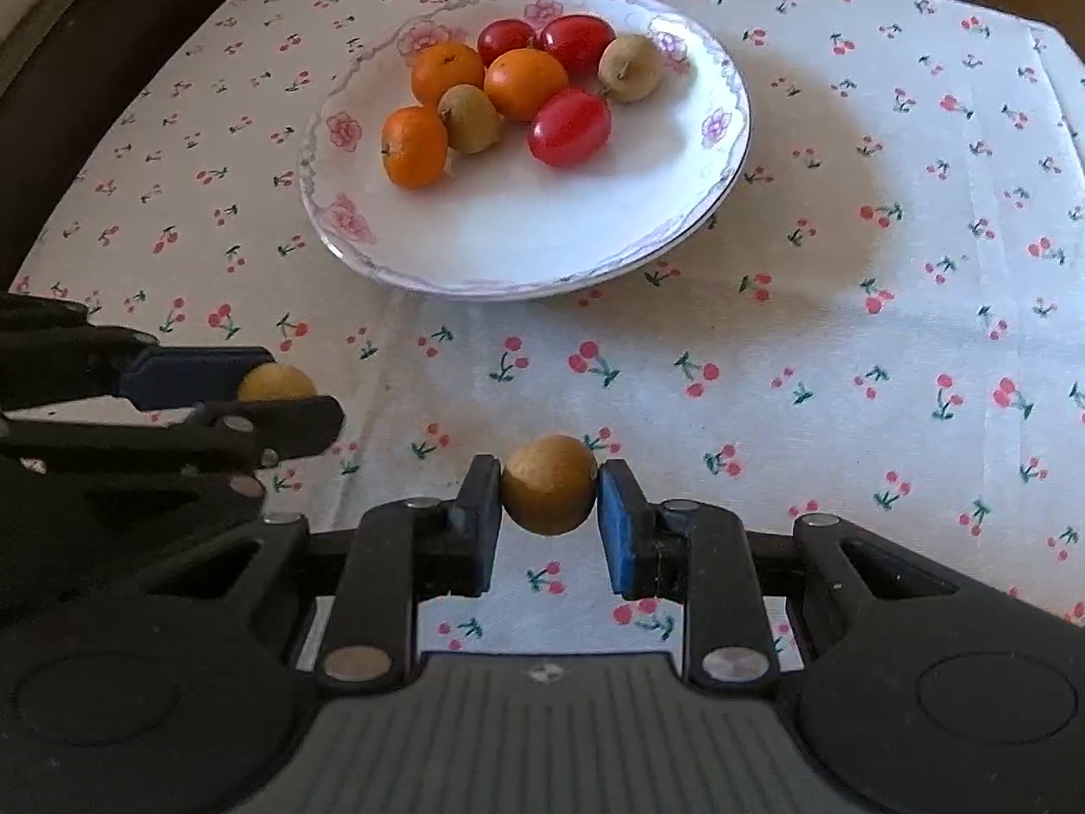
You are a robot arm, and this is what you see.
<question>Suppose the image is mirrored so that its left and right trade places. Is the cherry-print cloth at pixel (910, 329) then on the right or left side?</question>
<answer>left</answer>
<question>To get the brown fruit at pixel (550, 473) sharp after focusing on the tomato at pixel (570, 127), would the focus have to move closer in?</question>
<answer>yes</answer>
